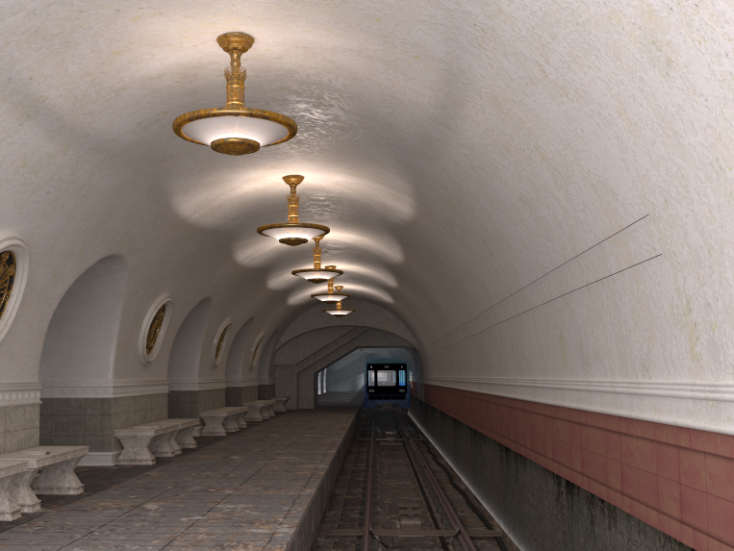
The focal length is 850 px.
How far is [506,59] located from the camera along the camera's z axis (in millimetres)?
5535

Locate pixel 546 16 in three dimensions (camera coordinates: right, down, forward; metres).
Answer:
(0.96, -1.39, 4.71)

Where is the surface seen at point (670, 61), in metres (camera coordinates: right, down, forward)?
(1.36, -0.96, 3.96)

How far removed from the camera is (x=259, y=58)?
7.40 m

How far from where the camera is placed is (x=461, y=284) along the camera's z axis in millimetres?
13358

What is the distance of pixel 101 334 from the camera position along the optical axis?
12.2 meters

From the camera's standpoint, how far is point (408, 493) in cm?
1735

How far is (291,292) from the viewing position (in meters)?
24.4

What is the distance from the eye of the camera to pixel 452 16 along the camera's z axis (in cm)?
552

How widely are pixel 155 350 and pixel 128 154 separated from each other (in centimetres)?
605

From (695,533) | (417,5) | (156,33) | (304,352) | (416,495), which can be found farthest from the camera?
(304,352)

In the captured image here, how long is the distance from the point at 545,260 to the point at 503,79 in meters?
2.36

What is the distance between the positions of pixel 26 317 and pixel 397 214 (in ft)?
18.8

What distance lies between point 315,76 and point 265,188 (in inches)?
184

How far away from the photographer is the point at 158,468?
11.6 m

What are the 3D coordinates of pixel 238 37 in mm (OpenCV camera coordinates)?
(-1032, -1896, 6844)

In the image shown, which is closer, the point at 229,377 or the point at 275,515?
the point at 275,515

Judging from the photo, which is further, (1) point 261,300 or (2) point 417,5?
(1) point 261,300

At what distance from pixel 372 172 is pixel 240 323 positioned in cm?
1156

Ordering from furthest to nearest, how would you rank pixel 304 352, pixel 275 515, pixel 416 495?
pixel 304 352
pixel 416 495
pixel 275 515

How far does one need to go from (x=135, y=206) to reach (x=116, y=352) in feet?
9.88

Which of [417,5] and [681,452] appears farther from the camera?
[417,5]

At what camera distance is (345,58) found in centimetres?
712
